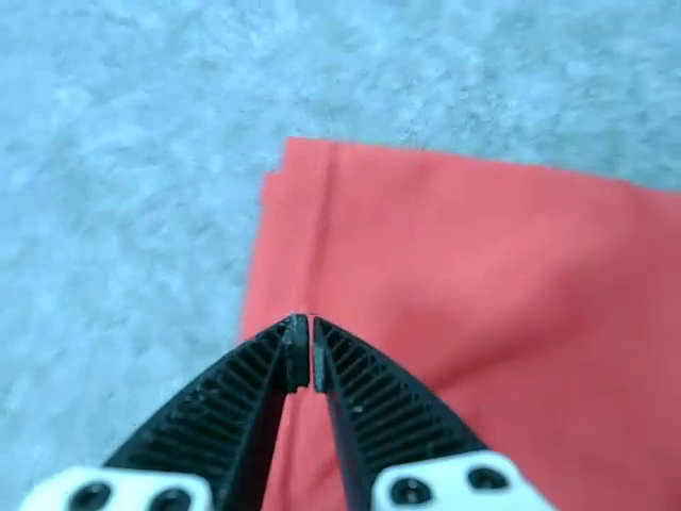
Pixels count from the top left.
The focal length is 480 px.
Query: What's the length of the vector from the surface at (x=512, y=26) to the surface at (x=80, y=48) (inches)?
Result: 6.7 inches
Query: Give me the depth of the surface at (x=627, y=302). Measure in inches.
Result: 6.6 inches
Query: How far is the surface at (x=615, y=385) from where the picture was taken (inches)?
Result: 6.5 inches
Query: Give me the depth of the surface at (x=562, y=319). Measure in inches.
Result: 6.5 inches
